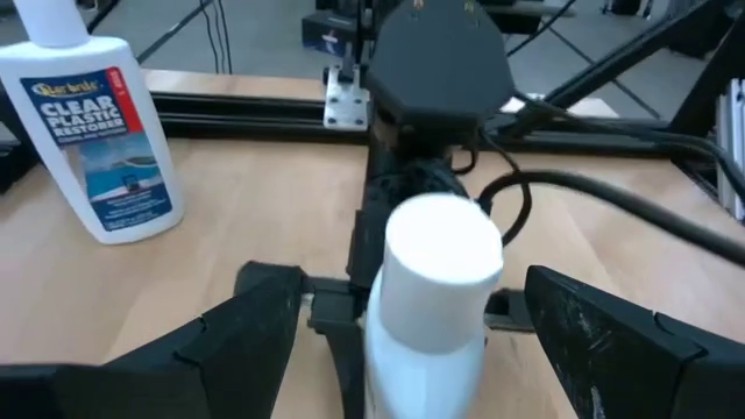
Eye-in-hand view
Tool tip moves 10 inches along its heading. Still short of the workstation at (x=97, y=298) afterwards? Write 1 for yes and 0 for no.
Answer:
0
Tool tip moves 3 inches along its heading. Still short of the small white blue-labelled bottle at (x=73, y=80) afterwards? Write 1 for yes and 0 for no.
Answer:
1
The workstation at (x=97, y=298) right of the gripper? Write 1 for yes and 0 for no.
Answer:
0
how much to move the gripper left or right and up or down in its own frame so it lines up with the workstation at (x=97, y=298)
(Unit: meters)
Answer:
The alignment correction needed for the workstation at (x=97, y=298) in the gripper frame is 0.208 meters to the left and 0.091 meters down.
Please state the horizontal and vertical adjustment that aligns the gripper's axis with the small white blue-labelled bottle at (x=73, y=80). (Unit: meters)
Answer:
It's 0.188 meters to the left and 0.054 meters up in the gripper's frame.
